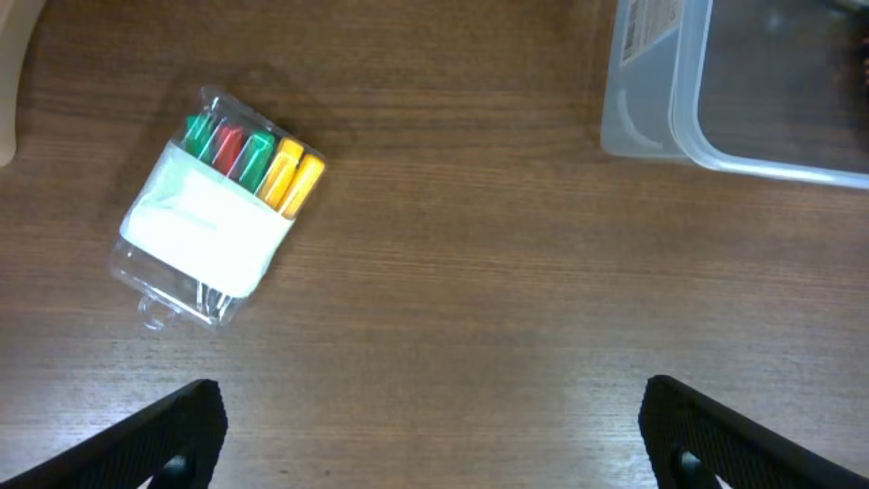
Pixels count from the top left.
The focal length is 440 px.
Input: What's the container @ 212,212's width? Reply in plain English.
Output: About 69 mm across.
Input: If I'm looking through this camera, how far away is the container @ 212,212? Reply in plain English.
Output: I'd estimate 215 mm.
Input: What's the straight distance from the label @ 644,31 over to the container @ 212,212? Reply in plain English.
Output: Close to 227 mm.
